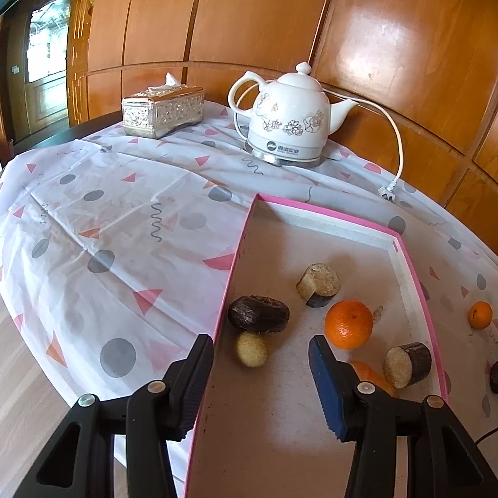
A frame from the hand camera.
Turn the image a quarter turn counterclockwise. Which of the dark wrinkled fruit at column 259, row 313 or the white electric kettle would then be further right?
the dark wrinkled fruit
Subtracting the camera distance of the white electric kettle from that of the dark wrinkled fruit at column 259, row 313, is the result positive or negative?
negative
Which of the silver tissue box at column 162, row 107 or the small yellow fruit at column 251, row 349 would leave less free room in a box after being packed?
the silver tissue box
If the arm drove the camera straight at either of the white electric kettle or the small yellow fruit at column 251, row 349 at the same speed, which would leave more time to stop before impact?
the white electric kettle
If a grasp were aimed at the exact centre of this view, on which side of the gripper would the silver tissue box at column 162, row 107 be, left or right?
left
